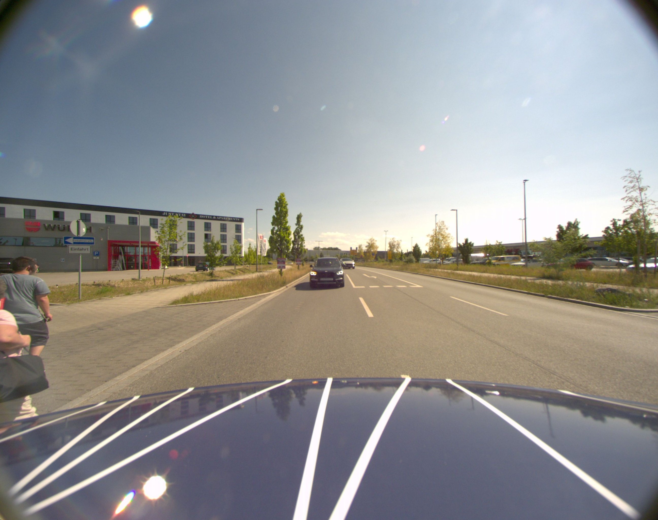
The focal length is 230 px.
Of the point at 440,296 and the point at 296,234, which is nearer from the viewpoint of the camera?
the point at 440,296

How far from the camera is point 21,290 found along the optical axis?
303 centimetres

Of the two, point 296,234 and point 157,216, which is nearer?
point 296,234

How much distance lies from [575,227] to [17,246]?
202ft

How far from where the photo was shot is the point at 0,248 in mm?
27747

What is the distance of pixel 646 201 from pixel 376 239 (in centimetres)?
5572

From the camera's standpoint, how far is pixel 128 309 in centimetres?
763

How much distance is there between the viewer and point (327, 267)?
14068mm

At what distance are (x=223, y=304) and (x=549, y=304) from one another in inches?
471

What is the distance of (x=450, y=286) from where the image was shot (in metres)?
13.6

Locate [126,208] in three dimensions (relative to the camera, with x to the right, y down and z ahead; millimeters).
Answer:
(-49577, -13130, 56251)

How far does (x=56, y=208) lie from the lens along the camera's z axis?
5033 centimetres

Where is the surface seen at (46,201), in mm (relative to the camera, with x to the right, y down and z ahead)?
(-60844, -13121, 49539)

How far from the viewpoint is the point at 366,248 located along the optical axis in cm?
6719

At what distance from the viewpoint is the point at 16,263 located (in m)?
24.5

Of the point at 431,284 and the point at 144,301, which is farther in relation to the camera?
the point at 431,284

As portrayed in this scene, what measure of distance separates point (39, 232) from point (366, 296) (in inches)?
1708

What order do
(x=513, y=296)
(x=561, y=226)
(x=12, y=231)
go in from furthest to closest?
(x=12, y=231), (x=561, y=226), (x=513, y=296)

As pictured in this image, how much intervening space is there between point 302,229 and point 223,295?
2015cm

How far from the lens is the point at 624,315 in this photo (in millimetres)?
6647

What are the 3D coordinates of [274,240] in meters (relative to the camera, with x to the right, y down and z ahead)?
(-4.48, -1.79, 18.58)

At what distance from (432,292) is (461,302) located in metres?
2.62

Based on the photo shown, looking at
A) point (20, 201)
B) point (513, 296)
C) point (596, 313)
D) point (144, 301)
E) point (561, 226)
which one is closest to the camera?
point (596, 313)
